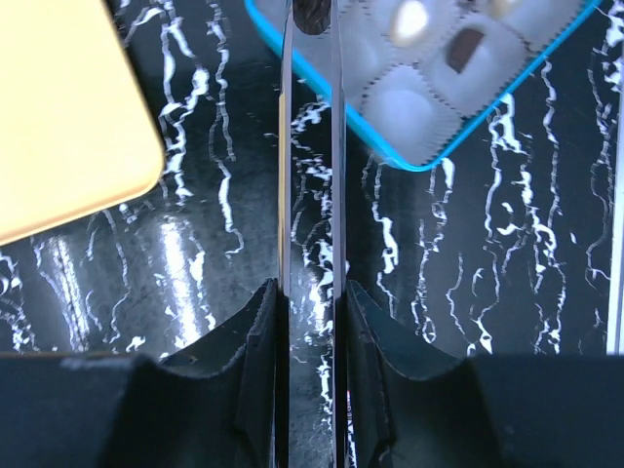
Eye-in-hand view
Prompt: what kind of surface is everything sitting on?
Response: A shiny black surface with white marble-like veins.

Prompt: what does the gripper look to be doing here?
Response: Handling a small dark item over the blue-rimmed container

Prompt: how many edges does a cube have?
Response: 12 edges

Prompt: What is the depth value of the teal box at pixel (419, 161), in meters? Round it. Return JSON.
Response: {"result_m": 0.31}

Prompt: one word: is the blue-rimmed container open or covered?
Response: Open

